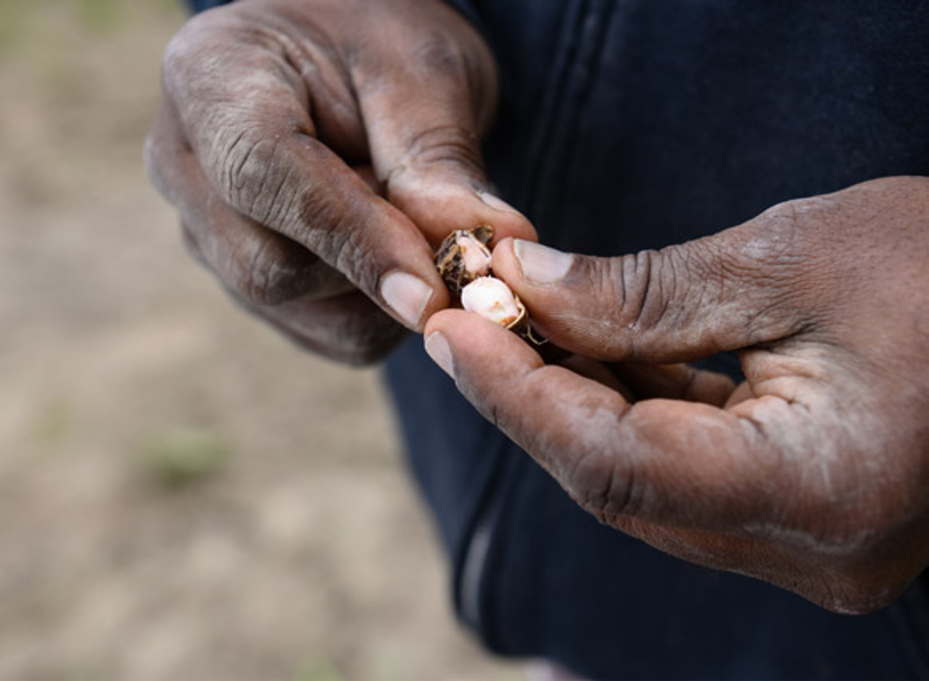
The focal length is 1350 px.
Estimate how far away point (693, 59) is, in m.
0.287
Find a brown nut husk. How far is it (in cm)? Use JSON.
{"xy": [464, 256], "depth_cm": 26.7}
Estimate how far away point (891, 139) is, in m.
0.265
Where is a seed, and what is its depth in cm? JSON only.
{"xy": [493, 301], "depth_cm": 26.0}
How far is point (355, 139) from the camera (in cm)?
29.4
